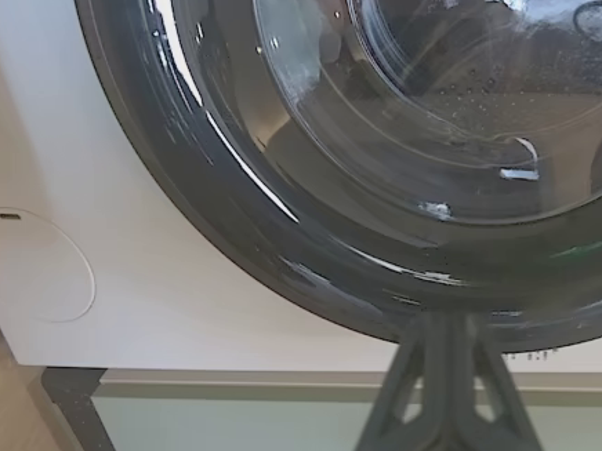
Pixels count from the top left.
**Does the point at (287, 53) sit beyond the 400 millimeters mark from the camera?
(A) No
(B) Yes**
B

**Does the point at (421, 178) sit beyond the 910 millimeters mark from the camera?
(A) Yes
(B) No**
B

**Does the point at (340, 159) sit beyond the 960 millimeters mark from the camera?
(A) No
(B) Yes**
A

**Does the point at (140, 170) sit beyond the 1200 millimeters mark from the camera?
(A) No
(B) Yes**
A

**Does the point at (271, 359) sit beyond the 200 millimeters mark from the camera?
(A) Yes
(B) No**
A

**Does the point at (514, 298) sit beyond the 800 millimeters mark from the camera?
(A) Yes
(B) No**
B

